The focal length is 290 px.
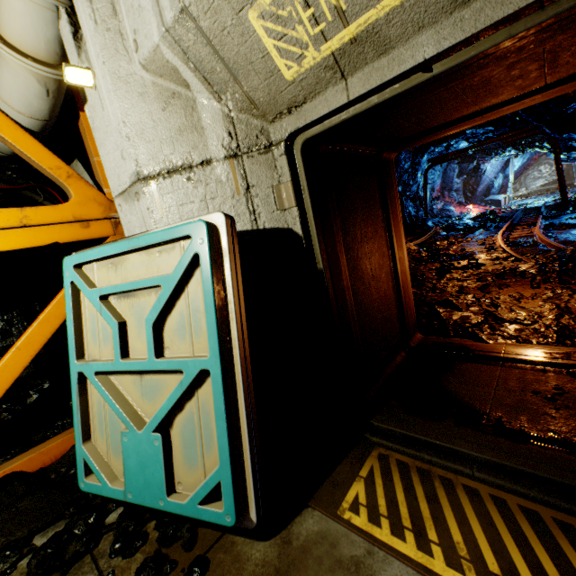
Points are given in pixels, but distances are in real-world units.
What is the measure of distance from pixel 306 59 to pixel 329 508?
9.14 ft

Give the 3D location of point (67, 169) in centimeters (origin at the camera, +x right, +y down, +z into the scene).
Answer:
(-240, -129, 314)

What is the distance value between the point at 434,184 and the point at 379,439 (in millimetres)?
19578

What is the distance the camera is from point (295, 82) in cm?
179

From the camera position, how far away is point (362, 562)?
1580 mm

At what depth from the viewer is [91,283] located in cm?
229

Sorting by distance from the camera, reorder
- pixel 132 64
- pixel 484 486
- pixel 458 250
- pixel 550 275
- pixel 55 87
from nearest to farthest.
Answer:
pixel 484 486, pixel 132 64, pixel 55 87, pixel 550 275, pixel 458 250

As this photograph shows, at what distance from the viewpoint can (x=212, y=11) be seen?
1613 mm

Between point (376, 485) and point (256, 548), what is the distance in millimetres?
862

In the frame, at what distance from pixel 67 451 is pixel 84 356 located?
1.51 meters

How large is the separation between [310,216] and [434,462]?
1.98 m

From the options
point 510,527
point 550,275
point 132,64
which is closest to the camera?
point 510,527

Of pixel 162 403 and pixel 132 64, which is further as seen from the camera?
pixel 132 64

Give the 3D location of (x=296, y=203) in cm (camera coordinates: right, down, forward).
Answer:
(6, -64, 218)

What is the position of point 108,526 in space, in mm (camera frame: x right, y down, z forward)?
(-1331, 1765, 2135)

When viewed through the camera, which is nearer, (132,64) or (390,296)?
(132,64)

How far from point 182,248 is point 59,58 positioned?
2.29m

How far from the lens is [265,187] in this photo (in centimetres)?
221

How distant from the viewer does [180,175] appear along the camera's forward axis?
224cm

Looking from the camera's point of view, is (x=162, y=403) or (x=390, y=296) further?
(x=390, y=296)

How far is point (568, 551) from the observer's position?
1.39 m

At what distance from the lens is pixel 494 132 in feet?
40.7

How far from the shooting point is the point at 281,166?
2162 mm
